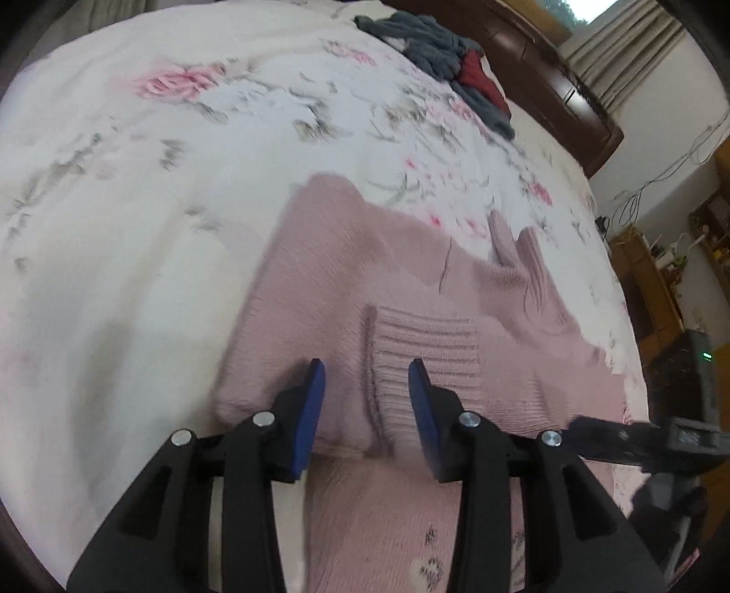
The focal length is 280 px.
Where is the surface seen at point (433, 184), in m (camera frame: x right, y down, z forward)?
(0.076, -0.133, 0.294)

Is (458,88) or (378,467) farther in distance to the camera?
(458,88)

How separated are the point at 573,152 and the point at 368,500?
1798mm

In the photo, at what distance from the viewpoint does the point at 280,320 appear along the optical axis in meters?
0.125

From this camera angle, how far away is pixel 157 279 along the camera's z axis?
4.02 inches

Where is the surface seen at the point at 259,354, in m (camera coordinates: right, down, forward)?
(-0.046, 0.023, 0.112)

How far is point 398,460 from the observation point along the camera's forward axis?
0.422 ft

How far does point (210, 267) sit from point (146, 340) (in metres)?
0.047

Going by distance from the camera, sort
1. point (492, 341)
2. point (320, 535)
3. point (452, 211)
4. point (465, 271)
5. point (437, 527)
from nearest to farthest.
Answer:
point (320, 535), point (437, 527), point (492, 341), point (465, 271), point (452, 211)

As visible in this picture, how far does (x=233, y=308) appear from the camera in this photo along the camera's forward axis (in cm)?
11.9

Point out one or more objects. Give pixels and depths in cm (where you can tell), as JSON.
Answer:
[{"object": "dark wooden headboard", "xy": [570, 87]}, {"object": "ribbed high collar", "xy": [456, 329], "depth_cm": 16.5}]

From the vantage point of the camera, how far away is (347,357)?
0.454ft

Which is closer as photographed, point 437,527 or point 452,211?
point 437,527

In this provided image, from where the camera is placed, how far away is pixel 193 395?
3.68 inches

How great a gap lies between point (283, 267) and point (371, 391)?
7.7 cm

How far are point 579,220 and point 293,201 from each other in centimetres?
89.3

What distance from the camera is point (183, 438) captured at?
6.2cm

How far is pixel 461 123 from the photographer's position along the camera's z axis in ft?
1.567
